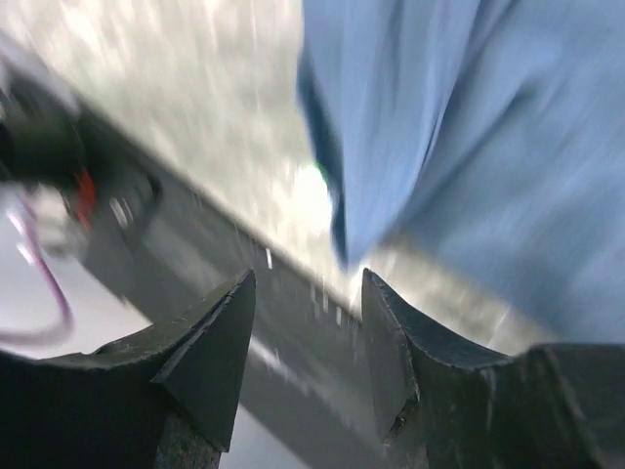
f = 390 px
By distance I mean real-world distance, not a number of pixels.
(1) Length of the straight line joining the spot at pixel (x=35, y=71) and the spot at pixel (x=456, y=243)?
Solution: 0.398 m.
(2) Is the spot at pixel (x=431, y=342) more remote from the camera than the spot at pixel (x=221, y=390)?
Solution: No.
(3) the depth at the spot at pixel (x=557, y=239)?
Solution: 0.189 m.
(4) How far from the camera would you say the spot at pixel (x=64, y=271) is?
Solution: 0.371 m.
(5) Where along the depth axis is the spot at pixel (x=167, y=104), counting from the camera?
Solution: 0.301 m.
